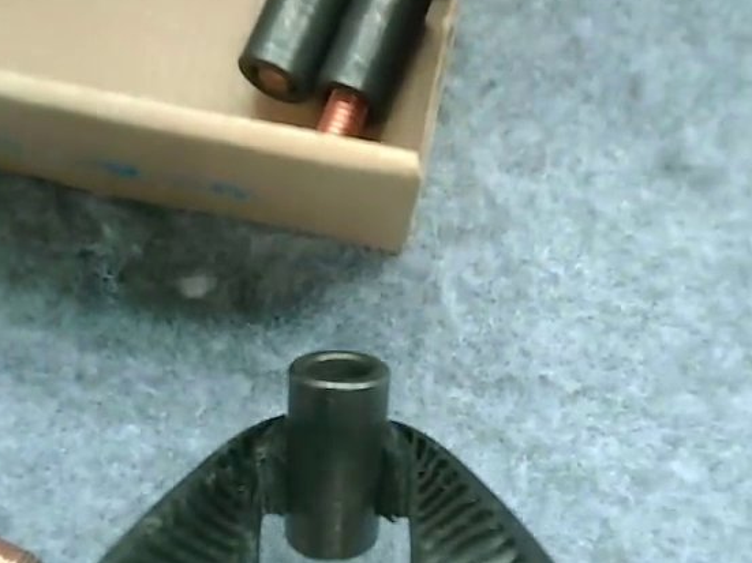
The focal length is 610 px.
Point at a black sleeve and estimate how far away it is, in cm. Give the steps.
Pixel: (335, 461)
Edge pixels: (329, 560), (342, 351)
Size in the image = sqrt((342 - 329)**2 + (560 - 351)**2) = 209 px
True size ~ 3.8 cm
Distance from the camera = focal length * true size / size in the image = 610 * 3.8 / 209 = 11.1 cm
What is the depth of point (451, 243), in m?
0.151
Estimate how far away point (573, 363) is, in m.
0.147
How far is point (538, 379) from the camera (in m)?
0.147
